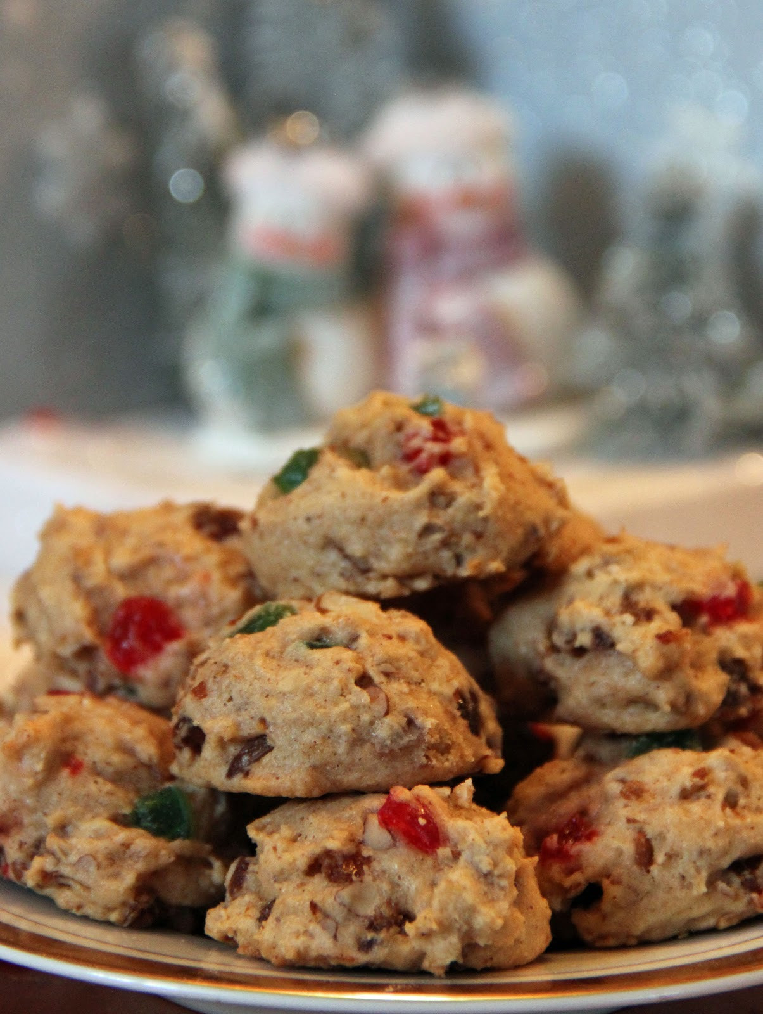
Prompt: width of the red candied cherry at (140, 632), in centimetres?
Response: 1.2 centimetres

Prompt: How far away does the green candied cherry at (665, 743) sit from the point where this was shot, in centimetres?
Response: 31.0 centimetres

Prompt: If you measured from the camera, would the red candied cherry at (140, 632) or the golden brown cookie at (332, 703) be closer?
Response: The golden brown cookie

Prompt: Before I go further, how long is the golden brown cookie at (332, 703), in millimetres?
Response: 50 millimetres

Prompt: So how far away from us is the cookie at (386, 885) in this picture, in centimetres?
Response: 27.6 centimetres

